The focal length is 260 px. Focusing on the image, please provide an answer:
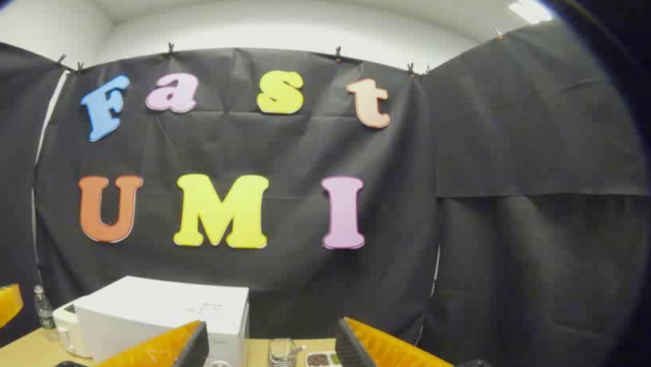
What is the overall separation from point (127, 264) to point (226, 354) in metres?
0.695

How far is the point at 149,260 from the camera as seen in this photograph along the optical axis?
770mm

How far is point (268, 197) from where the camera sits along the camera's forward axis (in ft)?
3.146

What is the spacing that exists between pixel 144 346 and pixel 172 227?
914 mm

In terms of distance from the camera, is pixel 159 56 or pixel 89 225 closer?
pixel 89 225

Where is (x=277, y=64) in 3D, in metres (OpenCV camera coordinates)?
(-0.181, -0.643, 1.055)

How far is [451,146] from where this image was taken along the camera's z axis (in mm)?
1019

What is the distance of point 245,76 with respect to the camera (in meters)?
1.005

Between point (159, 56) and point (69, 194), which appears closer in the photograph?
point (69, 194)

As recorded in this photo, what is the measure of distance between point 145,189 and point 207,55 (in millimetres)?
768

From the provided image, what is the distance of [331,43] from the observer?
3.779ft

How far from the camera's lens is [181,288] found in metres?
0.588

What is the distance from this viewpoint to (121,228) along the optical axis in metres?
0.754

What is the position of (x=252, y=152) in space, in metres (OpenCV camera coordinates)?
(-0.284, -0.146, 0.978)

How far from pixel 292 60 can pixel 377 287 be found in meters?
1.203

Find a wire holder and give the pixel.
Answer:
[281,356]

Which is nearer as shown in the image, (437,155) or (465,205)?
(465,205)

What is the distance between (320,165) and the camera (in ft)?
3.327
